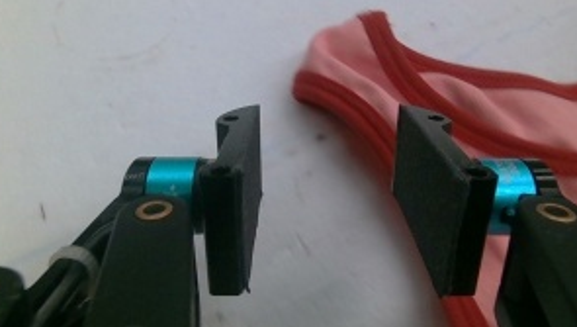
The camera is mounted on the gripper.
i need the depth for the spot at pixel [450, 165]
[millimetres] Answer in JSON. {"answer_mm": 79}
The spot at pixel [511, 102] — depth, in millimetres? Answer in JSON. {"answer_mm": 170}
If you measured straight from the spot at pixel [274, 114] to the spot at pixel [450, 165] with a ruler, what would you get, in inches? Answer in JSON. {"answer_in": 4}
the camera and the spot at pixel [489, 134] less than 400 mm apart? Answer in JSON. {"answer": true}
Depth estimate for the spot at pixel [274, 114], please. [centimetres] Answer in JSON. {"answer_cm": 16}
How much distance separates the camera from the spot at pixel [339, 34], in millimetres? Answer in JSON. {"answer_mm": 177}
